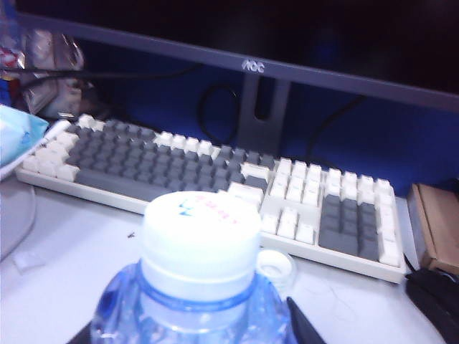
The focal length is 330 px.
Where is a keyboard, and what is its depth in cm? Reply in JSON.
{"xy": [332, 218], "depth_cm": 34.9}
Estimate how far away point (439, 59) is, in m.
0.30
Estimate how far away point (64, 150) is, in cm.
40.9
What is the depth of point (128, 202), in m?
0.36
